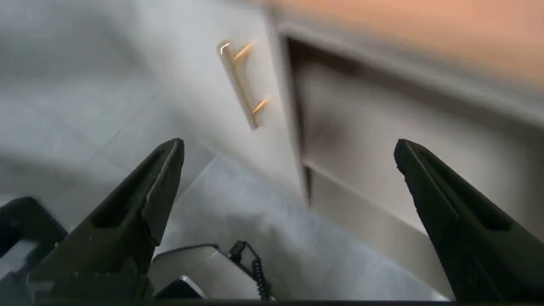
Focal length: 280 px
Question: Distance of point (x=274, y=246) relative to point (x=67, y=34) in cm?
Answer: Estimated: 75.3 centimeters.

Question: Is it point (x=263, y=184) or point (x=20, y=93) that's farther from the camera?
Answer: That's point (x=263, y=184).

Question: If I'm looking through this camera, how far away is point (x=29, y=31) in cm?
Answer: 47.9 centimeters.

Question: How much distance separates the camera from point (x=92, y=108) in cm?
Answer: That's 62.4 centimeters.

Question: Camera-wise, point (x=14, y=111) or point (x=274, y=246), which is closer?
Answer: Pretty sure it's point (x=14, y=111).

Question: Checking: how far is point (x=67, y=34) from my camera right now in cm?
Answer: About 51.9 centimeters from the camera.

